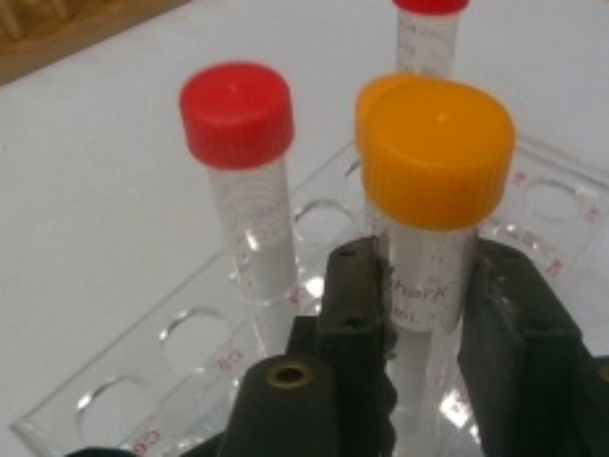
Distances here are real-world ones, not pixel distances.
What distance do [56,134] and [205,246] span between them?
12.1cm

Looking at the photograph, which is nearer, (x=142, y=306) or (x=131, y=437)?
(x=131, y=437)

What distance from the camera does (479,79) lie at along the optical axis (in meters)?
0.318

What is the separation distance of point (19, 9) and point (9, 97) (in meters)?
0.072

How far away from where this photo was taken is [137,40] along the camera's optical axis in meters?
0.373

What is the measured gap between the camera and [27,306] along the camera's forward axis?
0.242 meters

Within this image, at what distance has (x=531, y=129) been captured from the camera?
0.286 meters

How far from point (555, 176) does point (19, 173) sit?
0.253m

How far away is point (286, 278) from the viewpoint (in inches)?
5.44

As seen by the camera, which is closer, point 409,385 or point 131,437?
point 409,385

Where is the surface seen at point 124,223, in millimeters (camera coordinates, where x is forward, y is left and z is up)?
(268, 80, 2)

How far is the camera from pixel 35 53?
0.353m

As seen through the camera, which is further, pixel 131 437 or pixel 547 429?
pixel 131 437

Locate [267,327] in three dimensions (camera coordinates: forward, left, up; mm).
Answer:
(141, 9, -25)

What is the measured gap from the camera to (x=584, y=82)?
0.309 m

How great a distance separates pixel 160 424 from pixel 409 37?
11.6 cm

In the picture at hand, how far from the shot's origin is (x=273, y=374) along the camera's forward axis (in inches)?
2.78

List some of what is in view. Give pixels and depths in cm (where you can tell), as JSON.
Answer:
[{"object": "orange-capped tube", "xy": [432, 155], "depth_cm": 6.0}, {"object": "clear rack", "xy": [207, 338]}]
